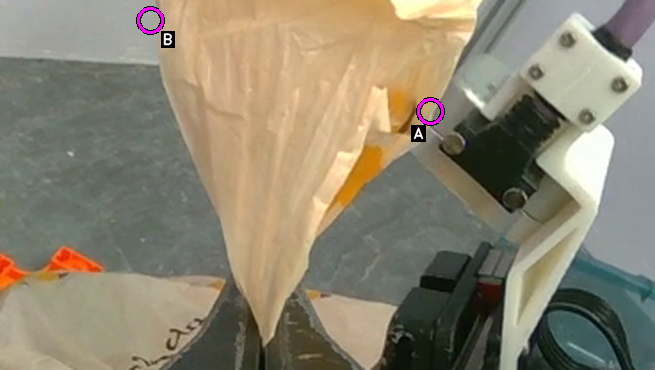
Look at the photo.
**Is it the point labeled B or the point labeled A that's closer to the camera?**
the point labeled A

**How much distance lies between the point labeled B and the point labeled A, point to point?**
63.2 centimetres

